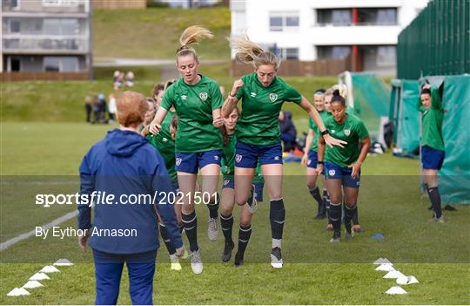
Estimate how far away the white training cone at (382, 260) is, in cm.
2065.6
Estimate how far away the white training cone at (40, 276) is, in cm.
1907.8
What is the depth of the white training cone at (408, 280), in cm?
1863.3
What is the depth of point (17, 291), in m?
17.641
